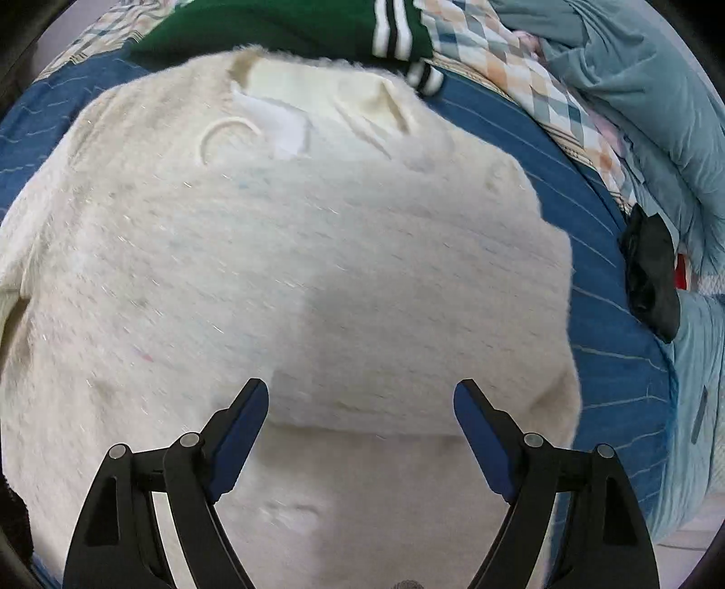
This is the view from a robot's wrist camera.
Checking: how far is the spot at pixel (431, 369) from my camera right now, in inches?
Approx. 6.0 inches
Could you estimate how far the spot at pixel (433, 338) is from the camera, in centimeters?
Approx. 15.7 centimeters
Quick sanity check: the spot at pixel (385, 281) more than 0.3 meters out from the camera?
No
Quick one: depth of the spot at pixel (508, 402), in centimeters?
Approx. 15.9 centimeters
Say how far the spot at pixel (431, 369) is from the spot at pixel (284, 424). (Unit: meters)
Approx. 0.086 meters
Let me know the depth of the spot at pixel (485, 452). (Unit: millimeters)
Approx. 79 millimeters
